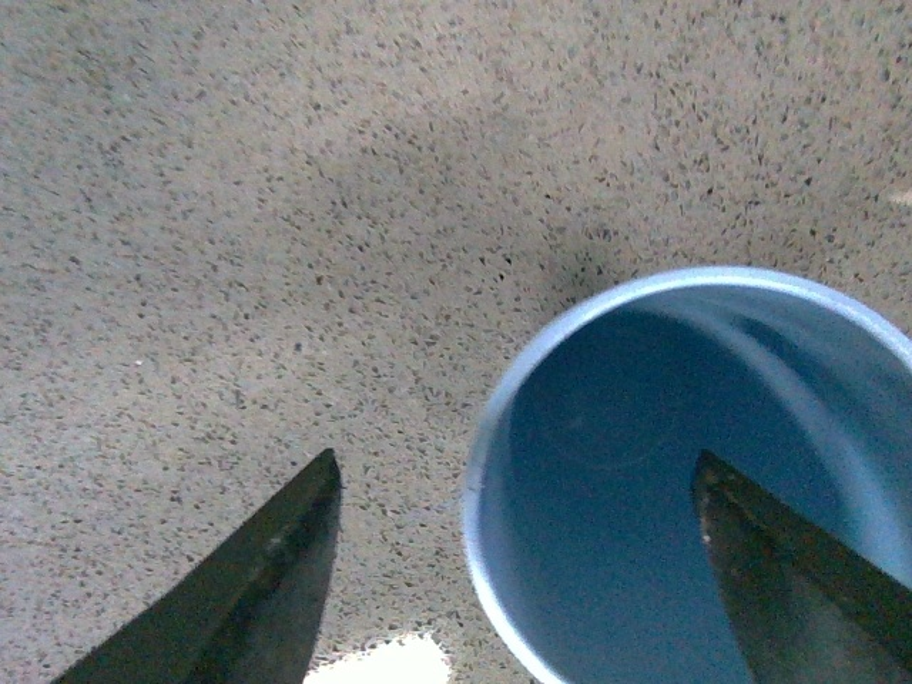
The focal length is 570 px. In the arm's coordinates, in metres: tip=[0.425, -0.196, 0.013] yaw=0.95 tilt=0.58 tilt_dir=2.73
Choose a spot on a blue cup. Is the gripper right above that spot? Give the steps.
Blue cup: at (764, 369)
Going straight down, the gripper lands at: (505, 469)
Gap right in the image ≈ 0.064 m
Gap up in the image ≈ 0.020 m
Image right, in the arm's axes = (cos(yaw), sin(yaw)) = (cos(0.95), sin(0.95)) = (0.582, 0.813)
Image up, in the arm's axes = (-sin(yaw), cos(yaw)) = (-0.813, 0.582)
Move = gap right × image right + gap up × image up = 0.064 × (0.582, 0.813) + 0.020 × (-0.813, 0.582) = (0.021, 0.064) m
Goal = tip + move = (0.425, -0.196) + (0.021, 0.064) = (0.446, -0.132) m
Length of the move = √(0.021² + 0.064²) = 0.067 m
Lined up (within 0.02 m)? 0.067 ≥ 0.02, so no
